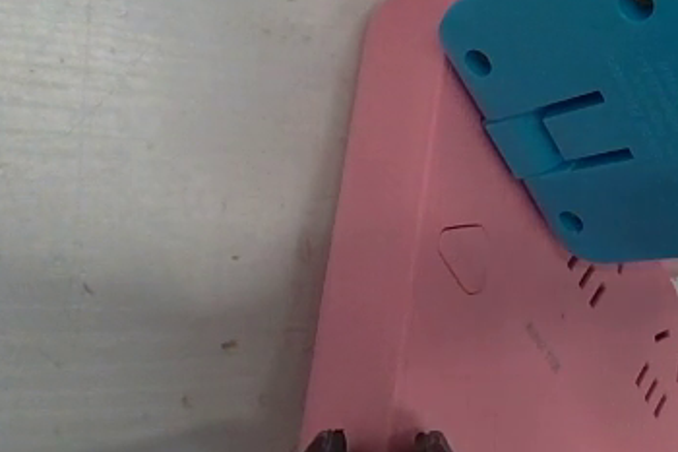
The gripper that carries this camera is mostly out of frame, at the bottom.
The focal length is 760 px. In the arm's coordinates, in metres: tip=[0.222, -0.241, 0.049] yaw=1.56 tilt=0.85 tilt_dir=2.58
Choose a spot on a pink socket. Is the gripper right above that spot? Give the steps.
Pink socket: pixel (432, 361)
Spot straight below the gripper: (383, 443)
Error right in the picture ≈ 0.011 m
Error up in the picture ≈ 0.015 m
Picture right, in the arm's axes = (cos(yaw), sin(yaw)) = (cos(1.56), sin(1.56)) = (0.011, 1.000)
Picture up, in the arm's axes = (-sin(yaw), cos(yaw)) = (-1.000, 0.011)
Move = error right × picture right + error up × picture up = 0.011 × (0.011, 1.000) + 0.015 × (-1.000, 0.011) = (-0.015, 0.011) m
Target = tip + move = (0.222, -0.241) + (-0.015, 0.011) = (0.207, -0.230) m
Length of the move = √((-0.015)² + 0.011²) = 0.019 m
Lined up (within 0.02 m)? 0.019 < 0.02, so yes
